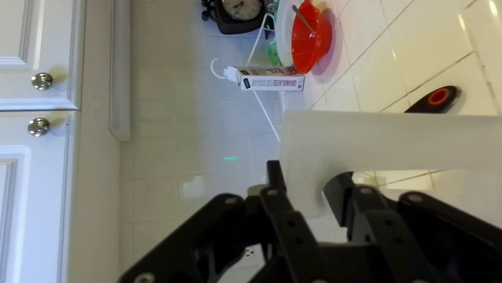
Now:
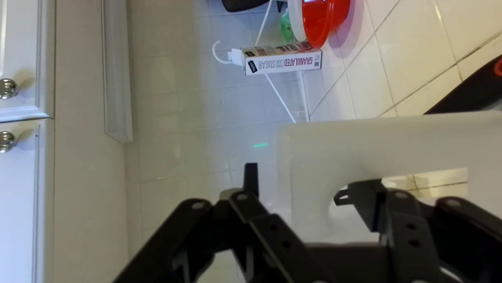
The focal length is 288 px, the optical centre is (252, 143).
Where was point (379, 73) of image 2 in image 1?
[352, 98]
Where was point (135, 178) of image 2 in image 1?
[128, 174]
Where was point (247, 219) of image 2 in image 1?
on the gripper
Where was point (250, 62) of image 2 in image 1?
[245, 79]
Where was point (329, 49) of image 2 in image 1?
[311, 75]
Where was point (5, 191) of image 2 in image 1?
[36, 170]
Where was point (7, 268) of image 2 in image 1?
[35, 236]
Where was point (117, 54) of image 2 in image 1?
[123, 60]
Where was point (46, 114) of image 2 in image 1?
[76, 106]
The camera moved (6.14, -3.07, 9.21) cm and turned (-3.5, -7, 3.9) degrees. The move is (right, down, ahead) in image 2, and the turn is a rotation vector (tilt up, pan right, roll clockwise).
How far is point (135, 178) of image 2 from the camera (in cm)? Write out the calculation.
Same point in image 1: (128, 174)
Lens distortion: small
With the camera's turn undone = (128, 174) rotated by (3.5, 7, -3.9) degrees = (170, 162)
Disparity in x = 170 - 135 = 35 px
Pixels from centre = 170 - 252 = -82 px
Depth = (focal length * move right - pixels from centre * move ahead) / disparity = (288 * 6.14 - (-82) * 9.21) / 35 = (1768.32 - (-755.22)) / 35 = 2523.54 / 35 = 72.1 cm
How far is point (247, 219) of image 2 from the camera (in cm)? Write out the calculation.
Same point in image 1: it moves with the camera, so can't triangulate
Estimated depth ≈ 10.1 cm
